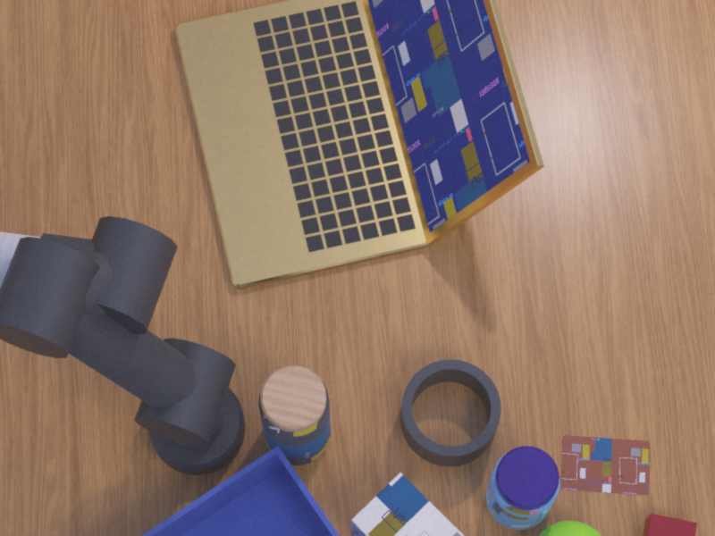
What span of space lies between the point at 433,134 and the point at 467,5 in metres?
0.13

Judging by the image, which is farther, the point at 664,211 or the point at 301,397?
the point at 664,211

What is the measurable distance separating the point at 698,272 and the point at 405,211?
30.3 centimetres

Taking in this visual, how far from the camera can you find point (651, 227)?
1.81m

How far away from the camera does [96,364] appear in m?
1.49

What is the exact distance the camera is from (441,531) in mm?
1637

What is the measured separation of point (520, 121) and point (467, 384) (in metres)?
0.27

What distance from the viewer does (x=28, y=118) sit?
1.85 metres

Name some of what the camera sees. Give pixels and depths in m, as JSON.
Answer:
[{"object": "card", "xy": [605, 464], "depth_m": 1.731}]

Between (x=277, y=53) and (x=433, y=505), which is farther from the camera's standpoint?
(x=277, y=53)

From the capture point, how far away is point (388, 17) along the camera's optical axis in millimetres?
1840

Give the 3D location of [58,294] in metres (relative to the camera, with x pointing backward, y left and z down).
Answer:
(-1.411, 0.238, 0.021)

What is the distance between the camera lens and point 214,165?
71.56 inches

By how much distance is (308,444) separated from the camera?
5.415 ft

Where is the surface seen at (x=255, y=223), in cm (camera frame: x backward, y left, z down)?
(-179.8, 10.4, -4.5)

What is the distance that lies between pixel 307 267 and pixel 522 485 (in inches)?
12.86

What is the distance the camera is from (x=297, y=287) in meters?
1.79

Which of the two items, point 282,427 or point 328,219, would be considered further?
point 328,219
